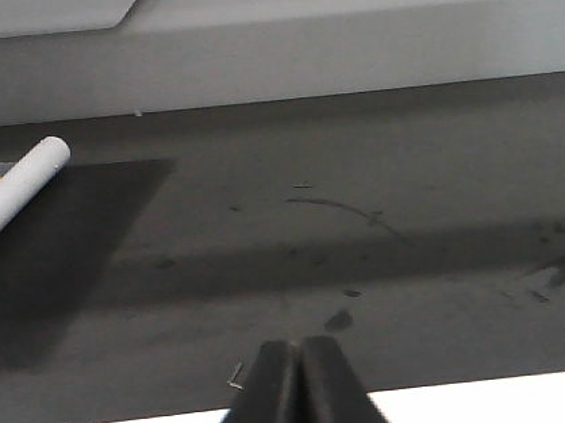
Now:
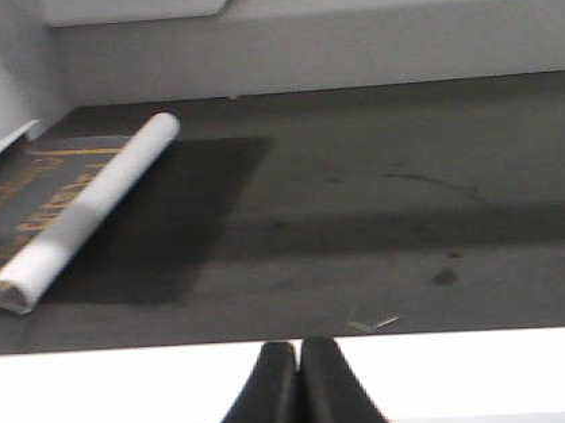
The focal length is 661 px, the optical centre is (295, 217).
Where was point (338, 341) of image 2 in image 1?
[206, 413]
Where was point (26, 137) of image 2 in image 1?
out of view
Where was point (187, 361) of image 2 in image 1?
out of view
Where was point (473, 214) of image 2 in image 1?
[376, 243]
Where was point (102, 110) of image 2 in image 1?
out of view
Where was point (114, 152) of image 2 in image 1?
out of view
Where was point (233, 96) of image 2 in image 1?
[138, 113]
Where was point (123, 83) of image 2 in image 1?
[18, 102]
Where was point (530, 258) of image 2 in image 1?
[431, 294]
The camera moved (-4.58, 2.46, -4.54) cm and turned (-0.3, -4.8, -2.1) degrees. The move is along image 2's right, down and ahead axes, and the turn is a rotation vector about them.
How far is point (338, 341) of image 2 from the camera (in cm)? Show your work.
Match in image 1: (206, 413)
Lens distortion: small
With the camera's turn undone = (206, 413) rotated by (0.3, 4.8, 2.1) degrees = (255, 405)
Disparity in x = 255 − 338 = -83 px
Pixels from centre = 255 − 295 = -40 px
Depth = (focal length × move right − pixels from centre × move ahead) ÷ disparity = (661 × (-4.58) − (-40) × (-4.54)) ÷ (-83) = (-3027.38 − 181.6) ÷ (-83) = -3208.98 ÷ (-83) = 38.7 cm
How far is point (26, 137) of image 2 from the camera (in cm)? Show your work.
Match in image 1: out of view, so can't triangulate
Estimated depth ≈ 84.5 cm
